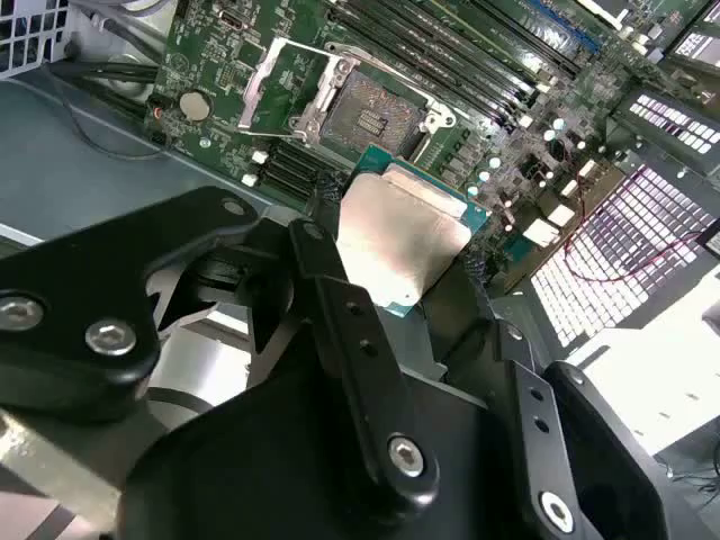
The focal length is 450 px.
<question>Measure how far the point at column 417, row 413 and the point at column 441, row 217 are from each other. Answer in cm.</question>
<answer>My estimate is 8.7 centimeters.</answer>
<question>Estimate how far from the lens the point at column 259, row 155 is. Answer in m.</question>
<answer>That's 0.314 meters.</answer>
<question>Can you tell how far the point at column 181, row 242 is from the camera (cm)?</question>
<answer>8.7 centimeters or so.</answer>
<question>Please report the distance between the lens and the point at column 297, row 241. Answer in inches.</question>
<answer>The point at column 297, row 241 sits about 4.2 inches away.</answer>
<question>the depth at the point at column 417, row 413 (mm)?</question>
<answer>Its depth is about 71 millimeters.</answer>
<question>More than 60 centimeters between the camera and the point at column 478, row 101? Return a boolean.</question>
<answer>False</answer>
